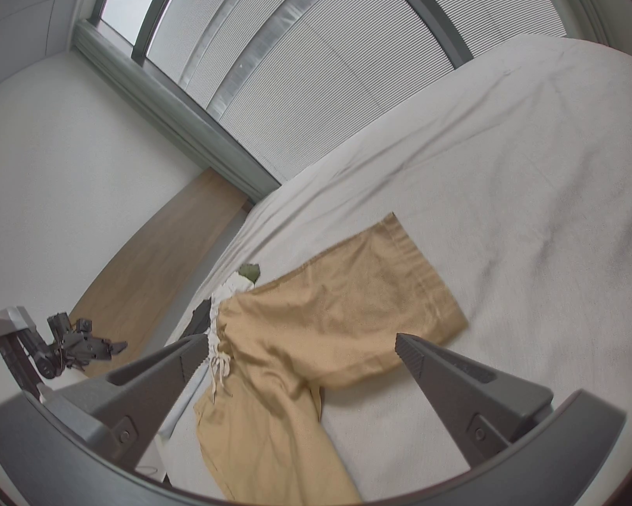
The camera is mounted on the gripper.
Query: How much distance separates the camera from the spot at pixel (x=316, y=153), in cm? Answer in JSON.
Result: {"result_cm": 119.6}
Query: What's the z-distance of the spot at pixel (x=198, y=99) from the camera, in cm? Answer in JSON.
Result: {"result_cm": 107.0}
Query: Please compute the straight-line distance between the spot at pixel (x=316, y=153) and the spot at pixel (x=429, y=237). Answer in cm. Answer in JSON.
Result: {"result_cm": 113.0}
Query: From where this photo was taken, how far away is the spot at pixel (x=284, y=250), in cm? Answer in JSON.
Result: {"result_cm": 56.6}
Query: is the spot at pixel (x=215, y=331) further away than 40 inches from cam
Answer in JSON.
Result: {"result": false}
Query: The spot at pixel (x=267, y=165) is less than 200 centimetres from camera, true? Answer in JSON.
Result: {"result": true}
